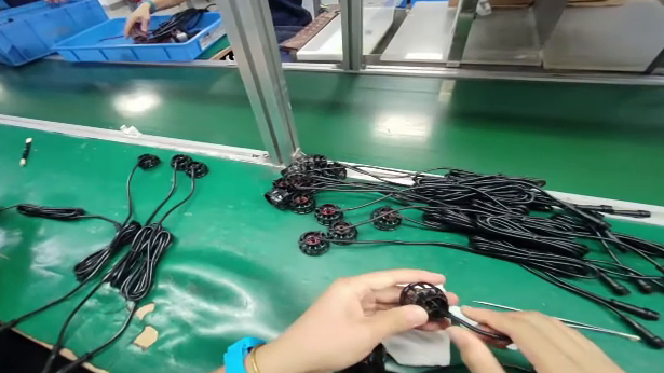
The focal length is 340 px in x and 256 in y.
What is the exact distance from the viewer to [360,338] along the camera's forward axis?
0.282 metres

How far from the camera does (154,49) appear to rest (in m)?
0.931

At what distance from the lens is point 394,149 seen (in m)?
0.935

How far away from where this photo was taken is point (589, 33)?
0.901 metres

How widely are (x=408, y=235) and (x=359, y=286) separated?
17.3cm

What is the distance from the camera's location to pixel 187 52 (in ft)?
3.028

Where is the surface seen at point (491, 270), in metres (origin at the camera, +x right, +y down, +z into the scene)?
(0.177, 0.121, 0.431)

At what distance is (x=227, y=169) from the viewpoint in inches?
22.96

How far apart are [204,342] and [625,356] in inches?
15.73

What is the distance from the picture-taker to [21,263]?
0.465 m

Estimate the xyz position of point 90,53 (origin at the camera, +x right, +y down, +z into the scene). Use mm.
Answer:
(-826, -601, 999)

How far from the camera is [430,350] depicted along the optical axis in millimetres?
357

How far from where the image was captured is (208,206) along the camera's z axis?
0.517 m

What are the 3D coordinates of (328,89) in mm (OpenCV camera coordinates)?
(-10, -316, 799)

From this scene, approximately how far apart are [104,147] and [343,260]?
1.881 feet
